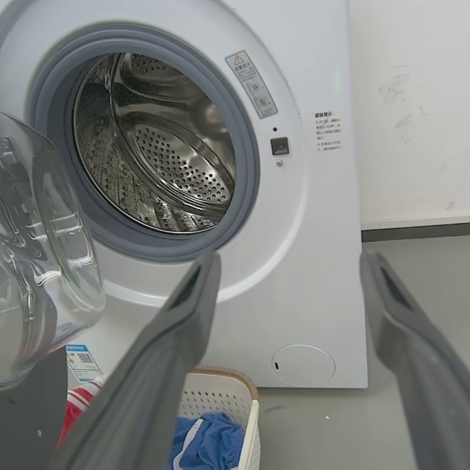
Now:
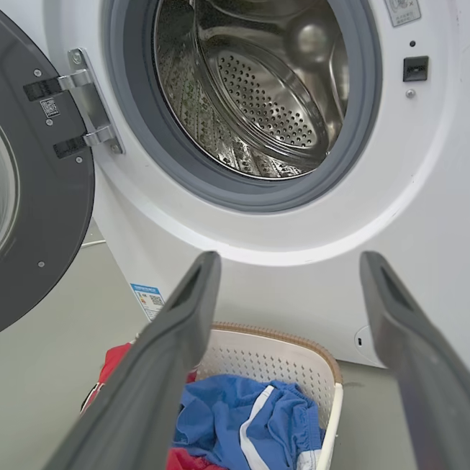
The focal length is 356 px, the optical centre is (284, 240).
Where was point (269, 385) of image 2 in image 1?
[199, 419]
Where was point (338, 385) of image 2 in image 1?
[255, 402]
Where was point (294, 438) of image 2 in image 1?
[222, 459]
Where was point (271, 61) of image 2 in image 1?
[182, 132]
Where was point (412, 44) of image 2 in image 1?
[274, 129]
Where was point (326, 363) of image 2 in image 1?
[247, 388]
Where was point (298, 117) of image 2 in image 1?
[211, 177]
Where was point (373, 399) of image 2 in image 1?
[296, 419]
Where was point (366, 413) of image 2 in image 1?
[290, 430]
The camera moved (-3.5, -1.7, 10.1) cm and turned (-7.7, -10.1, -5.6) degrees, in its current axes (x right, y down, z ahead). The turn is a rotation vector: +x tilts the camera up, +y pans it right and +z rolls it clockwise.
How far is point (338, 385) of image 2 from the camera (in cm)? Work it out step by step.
In image 1: (255, 402)
Lens distortion: small
Corrected for the turn = (255, 402) rotated by (7.7, 10.1, 5.6) degrees = (305, 347)
Parallax in y = 347 − 385 = -38 px
Pixels from centre = 347 − 240 = 107 px
Depth = (focal length × move down − pixels from centre × move ahead) / parallax = (356 × (-1.7) − 107 × 10.1) / (-38) = (-605.2 − 1080.7) / (-38) = -1685.9 / (-38) = 44.4 cm
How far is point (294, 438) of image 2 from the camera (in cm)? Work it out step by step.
In image 1: (222, 459)
Lens distortion: small
Corrected for the turn = (222, 459) rotated by (7.7, 10.1, 5.6) degrees = (270, 391)
Parallax in y = 391 − 438 = -47 px
Pixels from centre = 391 − 240 = 151 px
Depth = (focal length × move down − pixels from centre × move ahead) / parallax = (356 × (-1.7) − 151 × 10.1) / (-47) = (-605.2 − 1525.1) / (-47) = -2130.3 / (-47) = 45.3 cm
